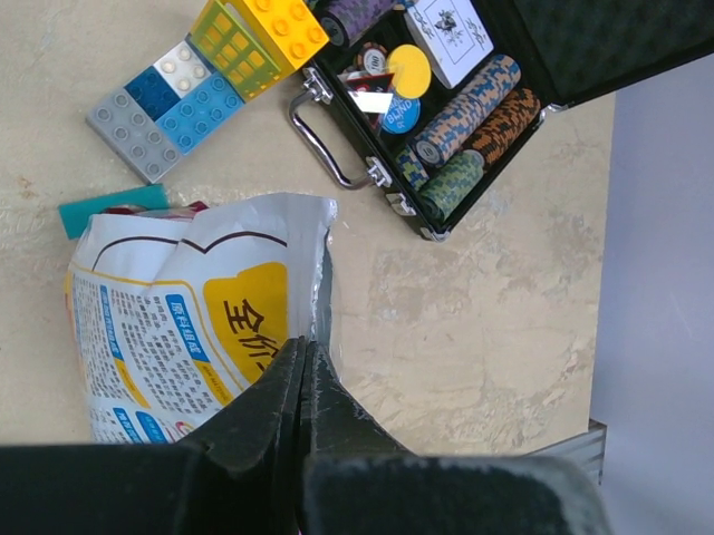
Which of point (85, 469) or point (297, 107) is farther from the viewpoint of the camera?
point (297, 107)

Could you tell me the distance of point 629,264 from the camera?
2.266ft

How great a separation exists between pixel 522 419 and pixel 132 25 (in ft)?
2.076

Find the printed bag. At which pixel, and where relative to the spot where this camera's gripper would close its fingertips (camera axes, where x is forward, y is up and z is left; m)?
[187,302], offset (0.042, 0.011, 0.053)

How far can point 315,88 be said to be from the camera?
407mm

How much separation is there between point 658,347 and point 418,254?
0.390 m

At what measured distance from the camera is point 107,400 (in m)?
0.250

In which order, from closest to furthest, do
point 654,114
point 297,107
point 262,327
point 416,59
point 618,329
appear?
point 262,327, point 297,107, point 416,59, point 654,114, point 618,329

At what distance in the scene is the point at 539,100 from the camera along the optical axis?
0.533 m

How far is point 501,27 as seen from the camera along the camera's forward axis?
1.664 feet

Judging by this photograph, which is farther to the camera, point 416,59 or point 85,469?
point 416,59

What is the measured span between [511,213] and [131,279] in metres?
0.487

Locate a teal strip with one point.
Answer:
(84, 215)

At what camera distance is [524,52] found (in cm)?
52.0

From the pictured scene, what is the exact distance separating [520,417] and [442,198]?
0.350 m

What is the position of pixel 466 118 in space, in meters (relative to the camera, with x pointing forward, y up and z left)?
(0.479, 0.147, -0.107)

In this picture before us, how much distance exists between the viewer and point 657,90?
0.639m

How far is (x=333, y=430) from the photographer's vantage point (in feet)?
0.262

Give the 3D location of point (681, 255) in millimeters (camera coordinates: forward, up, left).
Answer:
(635, 15, -417)
